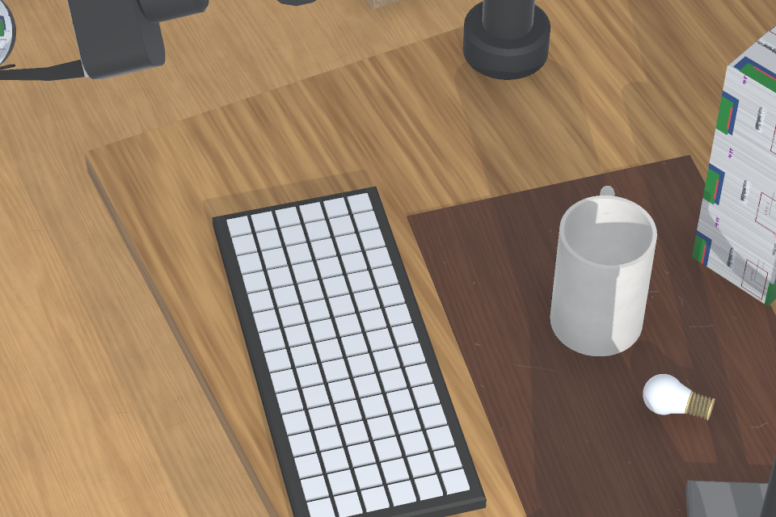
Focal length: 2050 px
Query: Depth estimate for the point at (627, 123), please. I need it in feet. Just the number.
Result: 5.4
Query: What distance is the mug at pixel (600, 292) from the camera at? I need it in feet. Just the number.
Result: 4.7
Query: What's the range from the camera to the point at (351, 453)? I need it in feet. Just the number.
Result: 4.7
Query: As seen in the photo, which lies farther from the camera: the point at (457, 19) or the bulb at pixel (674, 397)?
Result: point at (457, 19)
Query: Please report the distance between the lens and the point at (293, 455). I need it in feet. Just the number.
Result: 4.7
